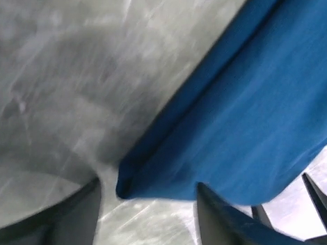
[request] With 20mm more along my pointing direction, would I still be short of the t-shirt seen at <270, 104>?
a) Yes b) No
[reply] a
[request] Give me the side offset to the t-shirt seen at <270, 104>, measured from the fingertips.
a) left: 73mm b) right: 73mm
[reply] b
